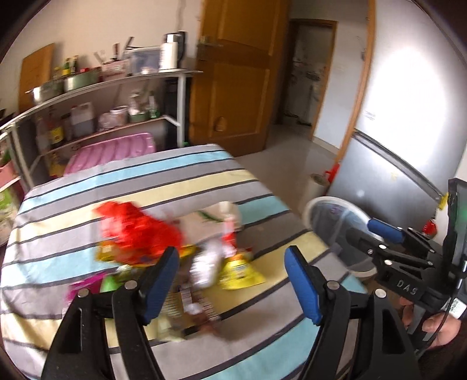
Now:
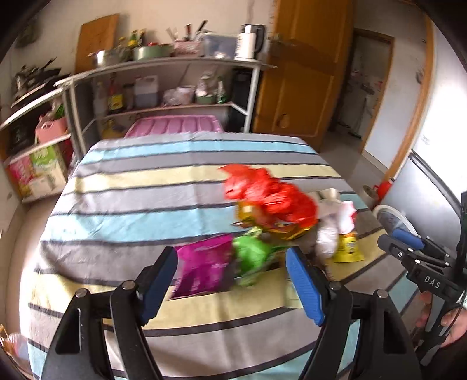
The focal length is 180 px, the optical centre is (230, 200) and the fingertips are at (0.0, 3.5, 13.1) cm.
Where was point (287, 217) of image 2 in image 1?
[150, 250]
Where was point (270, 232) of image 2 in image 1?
[136, 266]
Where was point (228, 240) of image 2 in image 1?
[100, 278]
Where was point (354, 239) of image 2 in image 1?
[244, 262]
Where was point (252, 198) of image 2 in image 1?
[116, 236]
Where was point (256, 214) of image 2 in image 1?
[116, 253]
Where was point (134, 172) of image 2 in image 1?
[53, 217]
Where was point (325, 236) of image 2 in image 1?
[201, 264]
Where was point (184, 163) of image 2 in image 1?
[88, 201]
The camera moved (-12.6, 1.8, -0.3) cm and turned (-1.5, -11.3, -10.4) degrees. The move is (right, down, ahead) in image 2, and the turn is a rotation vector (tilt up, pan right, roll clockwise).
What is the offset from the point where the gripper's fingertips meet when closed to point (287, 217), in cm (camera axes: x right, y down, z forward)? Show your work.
Match in image 1: (150, 250)
Lens distortion: too large to triangulate
Estimated depth ~ 18.7 cm
Right of the camera ~ 6.2 cm
Down from the camera ~ 1.8 cm
From the fingertips = (right, down, depth) - fingertips = (6.2, 1.8, 18.7) - (0.0, 3.5, 13.1) = (6.2, -1.7, 5.6) cm
If I closed now, would that point be between the fingertips? no
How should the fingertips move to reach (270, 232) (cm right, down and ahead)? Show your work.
Match in image 1: (136, 266)
Lens distortion: too large to triangulate
Estimated depth ~ 19.4 cm
Right of the camera = (x - centre x) * depth / focal length = (270 - 230) * 19.4 / 180 = 4.3 cm
Down from the camera = (y - centre y) * depth / focal length = (232 - 200) * 19.4 / 180 = 3.4 cm
From the fingertips = (right, down, depth) - fingertips = (4.3, 3.4, 19.4) - (0.0, 3.5, 13.1) = (4.3, -0.1, 6.3) cm
If I closed now, would that point be between the fingertips? no
